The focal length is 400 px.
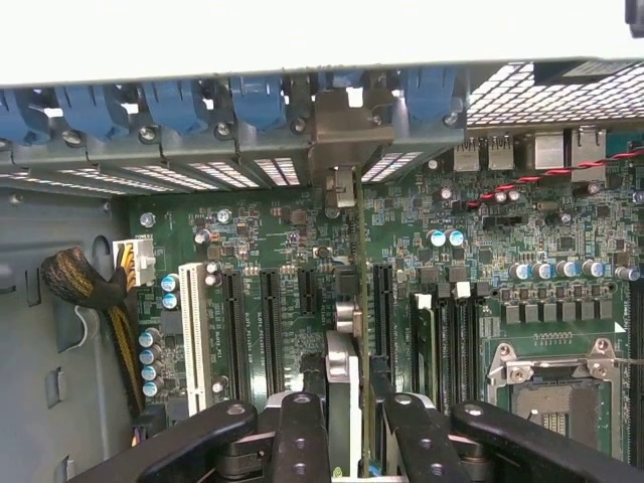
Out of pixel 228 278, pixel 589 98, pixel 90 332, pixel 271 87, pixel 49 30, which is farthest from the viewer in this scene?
pixel 228 278

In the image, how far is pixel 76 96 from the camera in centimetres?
9.0

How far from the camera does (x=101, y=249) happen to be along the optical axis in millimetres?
202

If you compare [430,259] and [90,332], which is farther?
[430,259]

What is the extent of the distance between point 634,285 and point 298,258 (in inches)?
7.38

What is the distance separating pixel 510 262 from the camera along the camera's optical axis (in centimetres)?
21.8

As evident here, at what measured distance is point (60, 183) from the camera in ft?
0.467

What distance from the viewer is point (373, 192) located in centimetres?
21.5

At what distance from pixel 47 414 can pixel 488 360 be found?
0.696ft

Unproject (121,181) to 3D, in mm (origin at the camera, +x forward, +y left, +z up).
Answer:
(152, 77, 25)

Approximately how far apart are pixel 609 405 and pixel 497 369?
0.069 metres

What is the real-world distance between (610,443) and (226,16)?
0.284 meters

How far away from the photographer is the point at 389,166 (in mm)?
152

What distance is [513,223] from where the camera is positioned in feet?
0.670

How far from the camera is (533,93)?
0.136 m

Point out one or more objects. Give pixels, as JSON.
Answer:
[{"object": "gpu", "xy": [348, 301]}]

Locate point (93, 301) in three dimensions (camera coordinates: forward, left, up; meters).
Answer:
(0.154, 0.089, -0.021)

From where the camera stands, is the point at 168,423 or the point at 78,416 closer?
the point at 78,416
